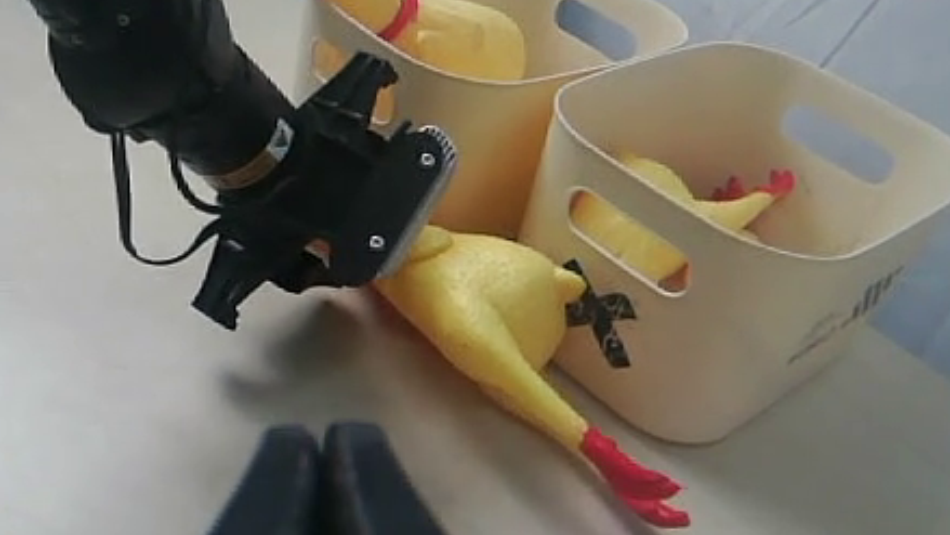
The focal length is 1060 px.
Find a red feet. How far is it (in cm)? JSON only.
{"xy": [639, 488], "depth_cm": 49.7}
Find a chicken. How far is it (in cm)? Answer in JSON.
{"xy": [485, 299], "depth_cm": 54.5}
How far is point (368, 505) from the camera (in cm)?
9.5
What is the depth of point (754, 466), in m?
0.584
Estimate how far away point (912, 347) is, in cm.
83.6
